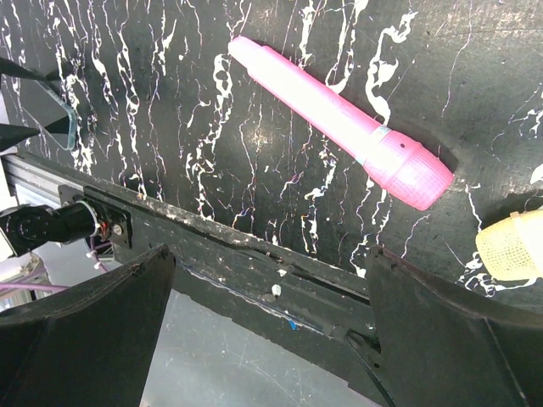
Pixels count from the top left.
Input: Is the spot at (506, 147) in excess of 100 mm from the lens?
Output: Yep
Input: Please report the distance between the lens and the spot at (461, 181). I need it in millimeters. Roughly is fine.
Output: 271
Input: Which has the larger depth value, the spot at (51, 361) or the spot at (198, 81)?
Output: spot at (198, 81)
Input: Let me check the distance from the spot at (4, 138) to the spot at (5, 158). I need it in millimeters. Roughly is fine.
Output: 266
Input: How far away does the spot at (4, 138) sit from the point where this was shot in millimeters? Roughly is fine.
Output: 507
